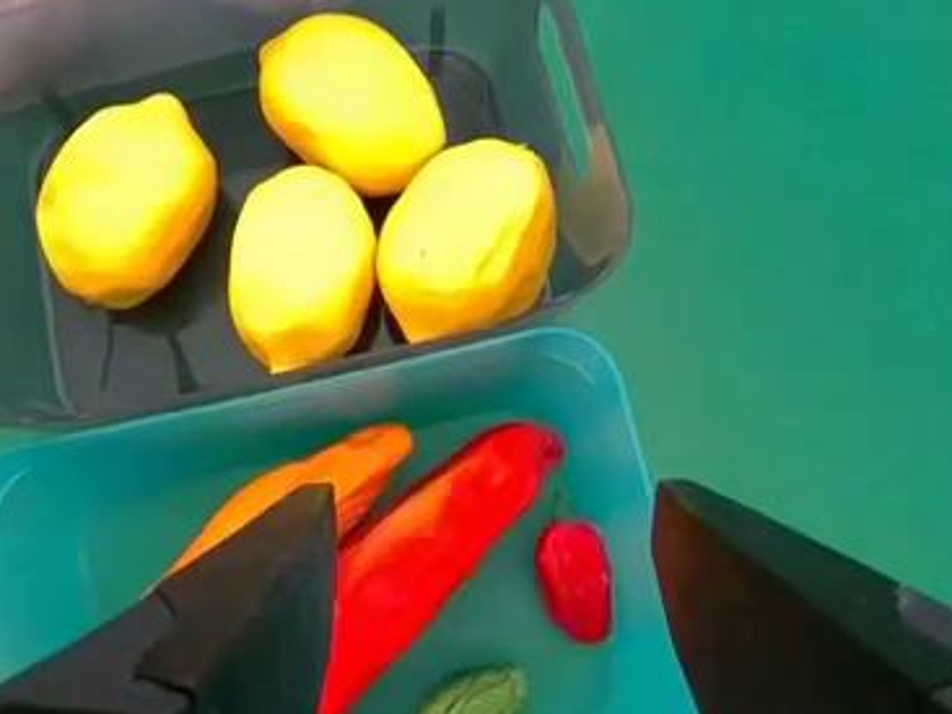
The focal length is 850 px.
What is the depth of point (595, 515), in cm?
27.2
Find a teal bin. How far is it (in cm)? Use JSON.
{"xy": [79, 512], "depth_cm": 28.7}
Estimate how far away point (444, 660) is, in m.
0.287
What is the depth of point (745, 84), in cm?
34.0
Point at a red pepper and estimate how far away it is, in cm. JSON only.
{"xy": [413, 559], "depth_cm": 25.1}
